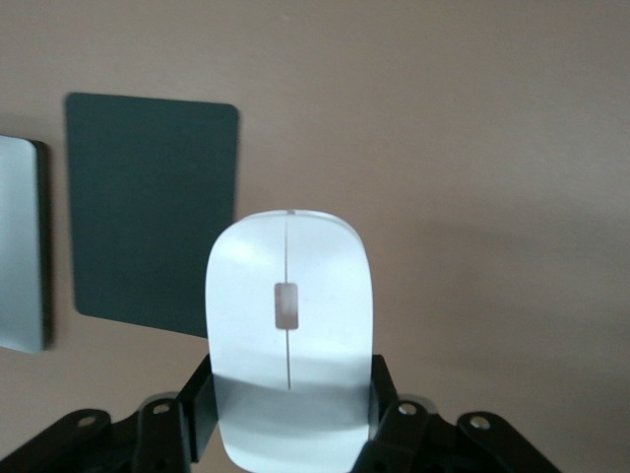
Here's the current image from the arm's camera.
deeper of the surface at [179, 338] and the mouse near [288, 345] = surface at [179, 338]
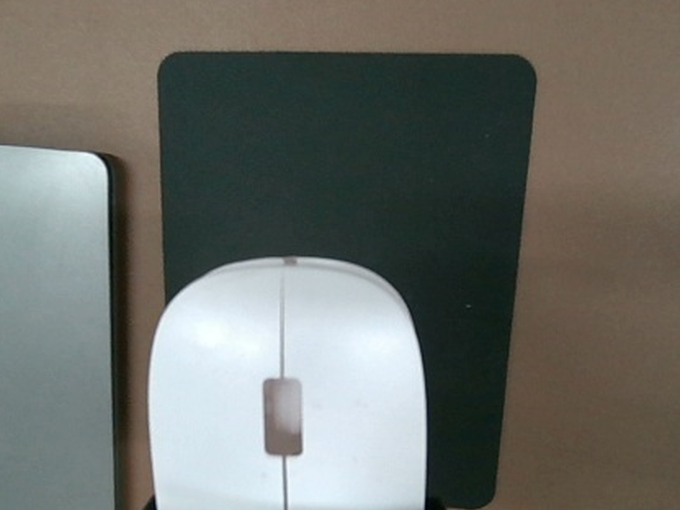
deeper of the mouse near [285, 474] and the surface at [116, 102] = surface at [116, 102]
